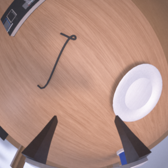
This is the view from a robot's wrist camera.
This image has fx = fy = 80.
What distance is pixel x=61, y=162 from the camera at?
41.1 cm, roughly.

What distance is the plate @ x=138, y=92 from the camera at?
20.1 cm, roughly.

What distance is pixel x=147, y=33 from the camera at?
14.7 cm, roughly.

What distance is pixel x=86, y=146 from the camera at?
29.5 cm, roughly.

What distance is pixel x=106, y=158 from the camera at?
36.5 cm, roughly.

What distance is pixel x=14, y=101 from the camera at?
22.4 cm, roughly.

